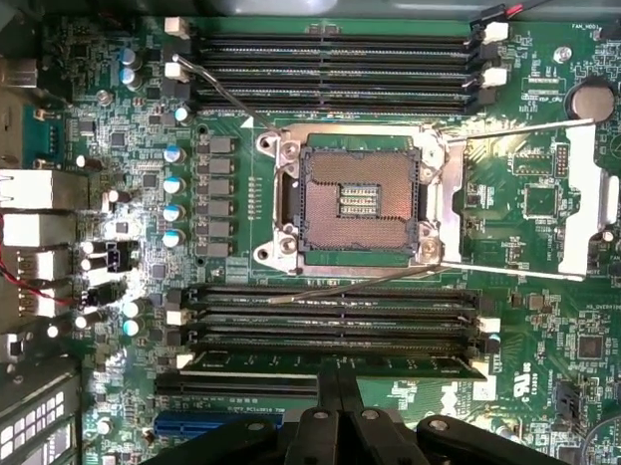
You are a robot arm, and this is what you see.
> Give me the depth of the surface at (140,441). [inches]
8.0 in.
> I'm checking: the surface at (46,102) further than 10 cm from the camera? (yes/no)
Yes.
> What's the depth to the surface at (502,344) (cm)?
19.9 cm.
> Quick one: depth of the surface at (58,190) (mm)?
175 mm.
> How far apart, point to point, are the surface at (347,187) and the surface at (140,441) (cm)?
17.2 cm.
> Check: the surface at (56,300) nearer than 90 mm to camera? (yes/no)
No.
